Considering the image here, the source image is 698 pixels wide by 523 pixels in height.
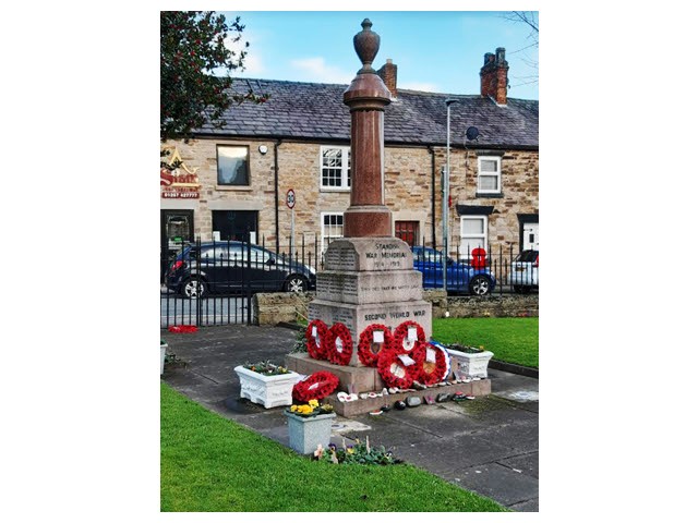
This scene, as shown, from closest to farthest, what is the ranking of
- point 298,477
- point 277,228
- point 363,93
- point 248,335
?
1. point 298,477
2. point 363,93
3. point 248,335
4. point 277,228

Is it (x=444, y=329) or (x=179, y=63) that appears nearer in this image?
(x=179, y=63)

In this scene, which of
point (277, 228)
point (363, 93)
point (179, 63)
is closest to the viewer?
point (363, 93)

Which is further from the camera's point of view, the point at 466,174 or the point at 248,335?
the point at 466,174

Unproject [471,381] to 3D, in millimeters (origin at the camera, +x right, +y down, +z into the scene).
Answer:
(1428, 1402, 8180)

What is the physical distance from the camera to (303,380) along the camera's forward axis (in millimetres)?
7883

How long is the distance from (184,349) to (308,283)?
772 centimetres

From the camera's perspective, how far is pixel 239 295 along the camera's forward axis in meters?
15.6

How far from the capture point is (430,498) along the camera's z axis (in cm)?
482

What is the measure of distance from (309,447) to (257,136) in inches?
751

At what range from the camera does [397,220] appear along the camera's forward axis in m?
25.6

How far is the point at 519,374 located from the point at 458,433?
313cm

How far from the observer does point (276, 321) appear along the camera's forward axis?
1436 centimetres

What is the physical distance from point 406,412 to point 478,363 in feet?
4.85

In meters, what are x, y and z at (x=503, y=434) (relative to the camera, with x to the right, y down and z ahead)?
(1.43, 1.60, 6.52)

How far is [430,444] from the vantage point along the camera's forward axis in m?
6.20

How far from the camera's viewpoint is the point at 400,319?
8219 millimetres

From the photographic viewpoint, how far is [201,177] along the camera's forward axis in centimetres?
2328

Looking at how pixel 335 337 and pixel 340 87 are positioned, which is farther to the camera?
pixel 340 87

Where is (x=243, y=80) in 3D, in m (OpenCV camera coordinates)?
(-3.86, -6.66, 25.77)

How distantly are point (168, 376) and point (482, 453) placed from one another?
4.80m

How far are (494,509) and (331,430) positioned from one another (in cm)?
187

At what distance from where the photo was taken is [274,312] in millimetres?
14359
